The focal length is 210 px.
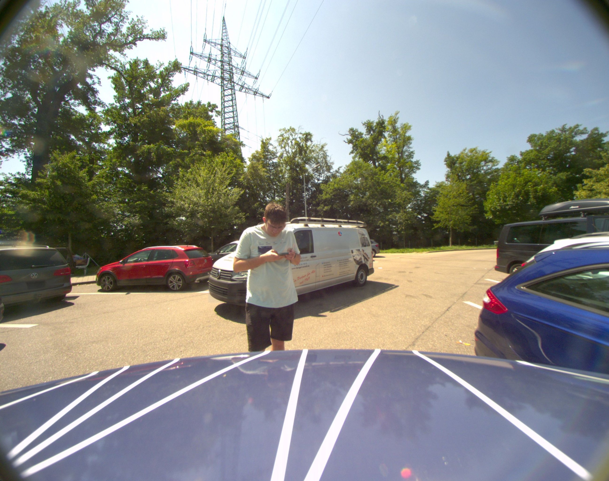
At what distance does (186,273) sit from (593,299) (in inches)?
309

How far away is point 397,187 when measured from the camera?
3162 cm

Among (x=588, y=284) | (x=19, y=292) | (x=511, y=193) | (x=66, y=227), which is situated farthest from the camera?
(x=511, y=193)

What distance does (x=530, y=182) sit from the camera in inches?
947

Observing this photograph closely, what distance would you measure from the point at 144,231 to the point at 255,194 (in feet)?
37.6

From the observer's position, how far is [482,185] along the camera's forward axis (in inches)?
1594

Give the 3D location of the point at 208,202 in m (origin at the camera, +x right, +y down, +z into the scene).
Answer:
(-6.82, -2.81, 14.98)

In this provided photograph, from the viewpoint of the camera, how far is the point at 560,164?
45271mm

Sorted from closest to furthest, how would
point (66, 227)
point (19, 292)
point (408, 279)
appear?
1. point (19, 292)
2. point (408, 279)
3. point (66, 227)

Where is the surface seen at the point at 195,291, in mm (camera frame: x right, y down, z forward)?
(-3866, 1697, 7477)

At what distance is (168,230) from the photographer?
20.8 meters

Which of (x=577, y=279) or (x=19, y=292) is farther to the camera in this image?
(x=19, y=292)

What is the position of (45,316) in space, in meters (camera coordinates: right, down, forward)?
(-6.38, 1.79, 5.25)

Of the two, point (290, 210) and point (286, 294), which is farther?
point (290, 210)

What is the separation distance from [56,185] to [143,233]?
910 cm

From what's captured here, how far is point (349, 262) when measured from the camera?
20.5ft

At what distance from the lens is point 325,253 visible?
220 inches

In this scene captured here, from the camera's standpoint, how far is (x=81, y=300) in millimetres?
6739

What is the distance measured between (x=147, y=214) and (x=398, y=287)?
24.6 m

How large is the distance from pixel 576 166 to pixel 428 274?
2499 inches

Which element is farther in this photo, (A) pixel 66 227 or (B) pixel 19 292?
(A) pixel 66 227

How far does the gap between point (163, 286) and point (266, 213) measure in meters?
17.3

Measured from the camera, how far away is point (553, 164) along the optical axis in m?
45.6
